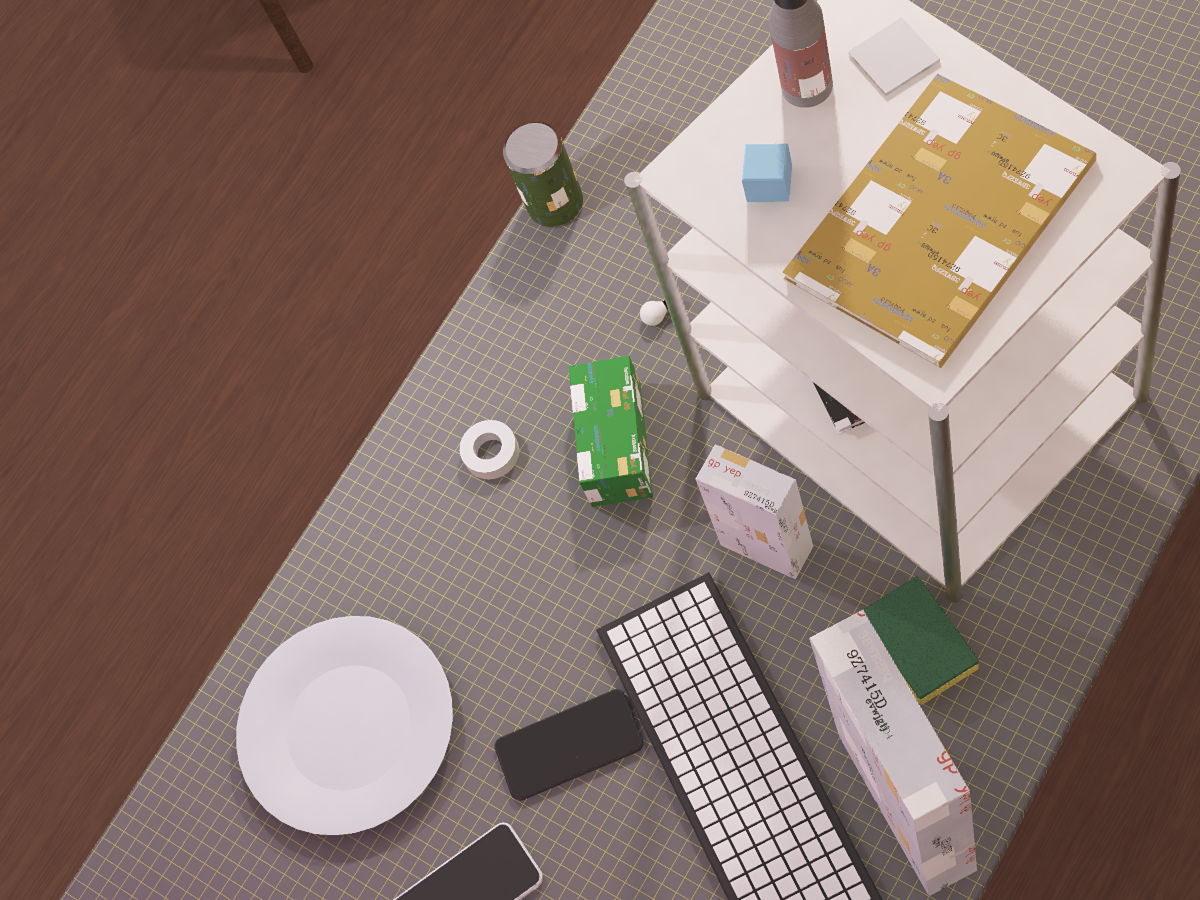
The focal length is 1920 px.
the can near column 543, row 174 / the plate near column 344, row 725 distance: 0.63 meters
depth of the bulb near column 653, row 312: 2.08 meters
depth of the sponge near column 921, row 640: 1.87 meters
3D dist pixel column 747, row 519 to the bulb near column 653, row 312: 0.33 meters
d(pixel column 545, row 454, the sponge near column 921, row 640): 0.46 meters
